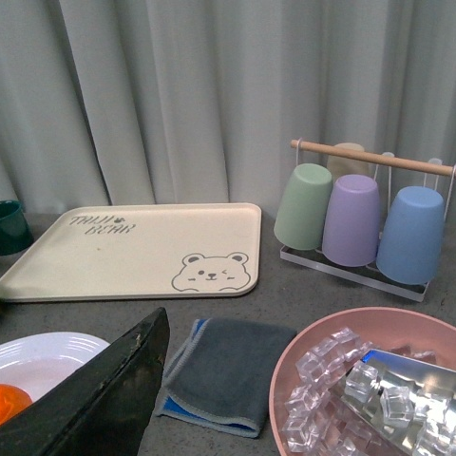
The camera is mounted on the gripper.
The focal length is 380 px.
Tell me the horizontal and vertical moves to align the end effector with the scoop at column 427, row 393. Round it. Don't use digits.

eleven centimetres to the right, nineteen centimetres down

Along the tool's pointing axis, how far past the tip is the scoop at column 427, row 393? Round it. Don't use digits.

twelve centimetres

